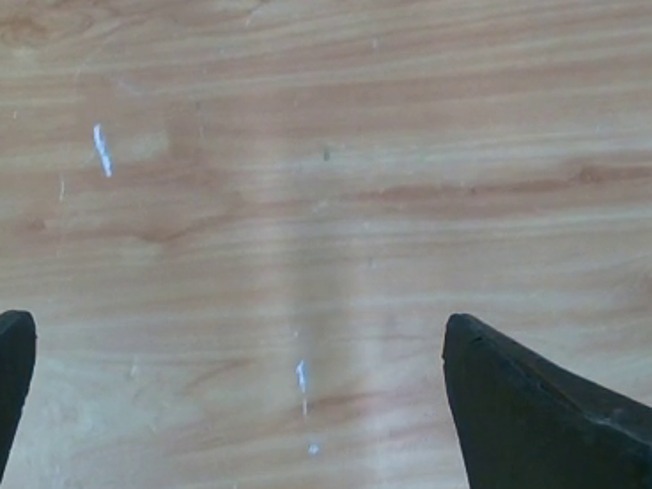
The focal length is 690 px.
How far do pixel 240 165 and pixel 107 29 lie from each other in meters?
0.10

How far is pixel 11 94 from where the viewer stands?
12.84 inches

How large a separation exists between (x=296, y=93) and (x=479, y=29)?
9.5 centimetres

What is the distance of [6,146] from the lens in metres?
0.32

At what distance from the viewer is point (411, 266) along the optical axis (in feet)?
1.06

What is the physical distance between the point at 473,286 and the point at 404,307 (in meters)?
0.03

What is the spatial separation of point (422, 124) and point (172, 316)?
0.489 feet

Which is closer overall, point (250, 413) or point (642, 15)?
point (250, 413)

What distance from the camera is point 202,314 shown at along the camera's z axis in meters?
0.32

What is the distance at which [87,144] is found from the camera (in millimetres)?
324

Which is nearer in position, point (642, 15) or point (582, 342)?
point (582, 342)

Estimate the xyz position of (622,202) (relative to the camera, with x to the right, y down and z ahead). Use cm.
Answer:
(13.8, -2.0, 33.4)

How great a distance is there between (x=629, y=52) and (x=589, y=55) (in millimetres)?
20

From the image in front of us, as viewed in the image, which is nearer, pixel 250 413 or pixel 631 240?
pixel 250 413

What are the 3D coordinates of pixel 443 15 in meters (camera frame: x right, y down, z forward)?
(0.057, -0.113, 0.344)

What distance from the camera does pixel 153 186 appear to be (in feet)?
1.06

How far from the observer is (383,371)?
12.44 inches

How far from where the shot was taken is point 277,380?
313 mm

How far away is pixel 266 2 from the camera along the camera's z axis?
340mm

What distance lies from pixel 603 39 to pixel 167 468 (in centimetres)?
29.0

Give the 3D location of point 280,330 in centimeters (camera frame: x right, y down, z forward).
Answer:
(-2.1, 3.9, 31.6)
